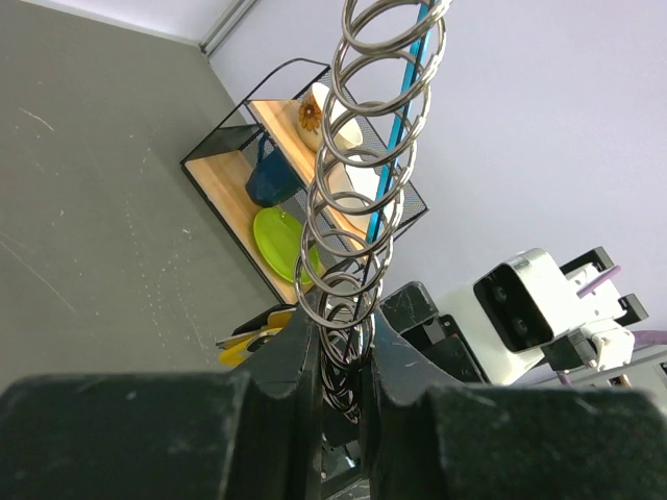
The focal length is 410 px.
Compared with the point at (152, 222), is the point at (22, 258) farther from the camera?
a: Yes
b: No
b: No
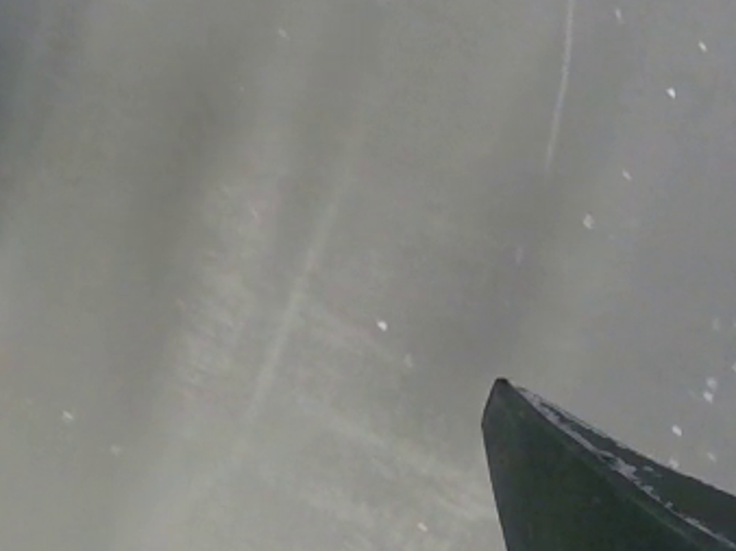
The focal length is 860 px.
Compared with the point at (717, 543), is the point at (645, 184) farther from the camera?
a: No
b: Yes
b: Yes
